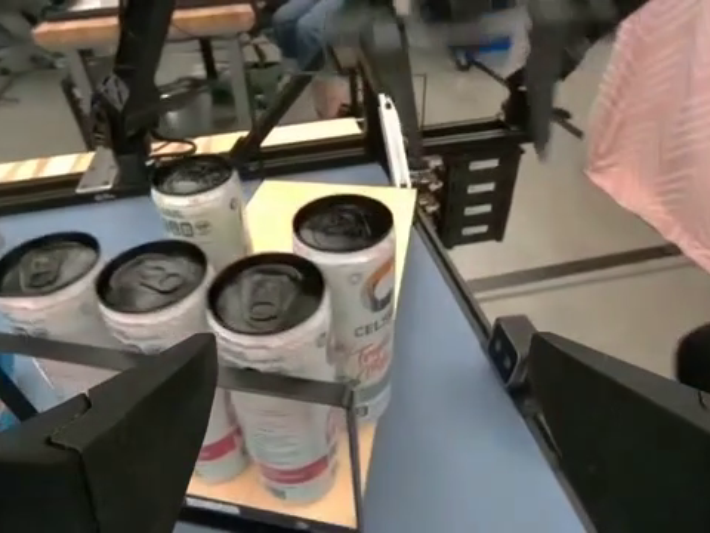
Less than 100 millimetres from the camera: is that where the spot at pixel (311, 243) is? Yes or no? No.
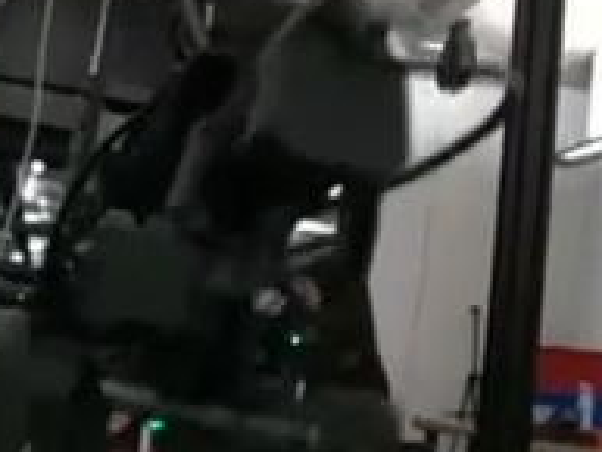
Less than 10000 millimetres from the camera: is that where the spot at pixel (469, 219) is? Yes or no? Yes.
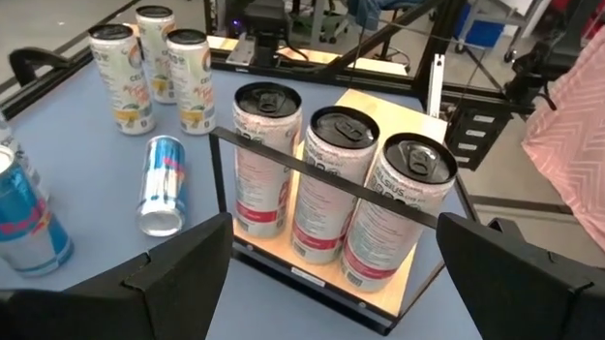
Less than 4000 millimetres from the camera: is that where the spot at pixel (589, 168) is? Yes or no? Yes.
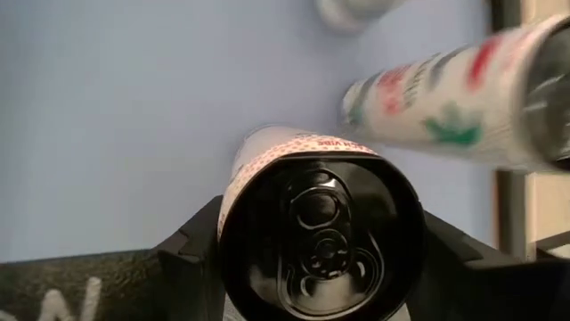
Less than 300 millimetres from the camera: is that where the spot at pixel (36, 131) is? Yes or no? Yes.
